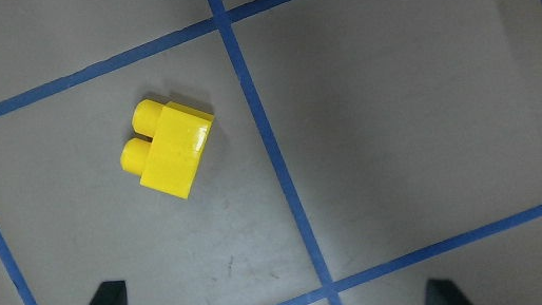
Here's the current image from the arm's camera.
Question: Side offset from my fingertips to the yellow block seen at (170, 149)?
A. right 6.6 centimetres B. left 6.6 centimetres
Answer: B. left 6.6 centimetres

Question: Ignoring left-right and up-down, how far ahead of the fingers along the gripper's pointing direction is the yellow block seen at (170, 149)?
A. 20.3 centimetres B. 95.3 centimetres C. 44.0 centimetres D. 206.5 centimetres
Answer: A. 20.3 centimetres

